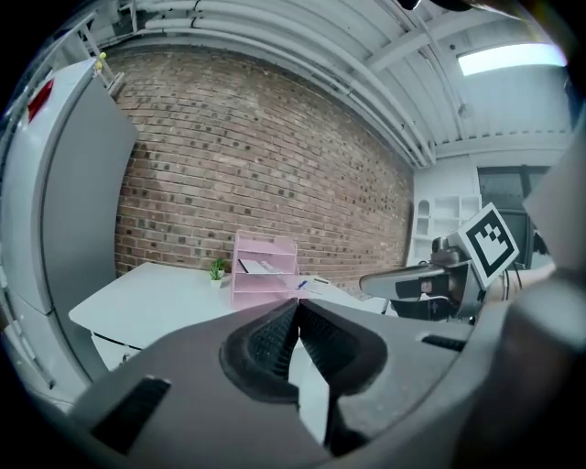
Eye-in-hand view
Is the organizer at 264,267 at less than 50 inches from the camera?
A: No
B: Yes
B: Yes
What's the z-distance of point 415,161 from the camera?
A: 66.9 inches
B: 113.9 inches
A: 66.9 inches
I need the depth offset of point 386,161 relative to point 287,175, please.
A: 23.3 inches
B: 48.2 inches
C: 11.2 inches
A: 23.3 inches
From where this photo was taken, how far away is point 303,332?
A: 3.7 inches
B: 10.7 inches
C: 5.2 inches
D: 7.5 inches
A: 3.7 inches
So how far away from us is point 362,225 in this picture?
A: 52.5 inches
B: 363.1 inches
C: 100.0 inches
D: 190.6 inches
A: 52.5 inches
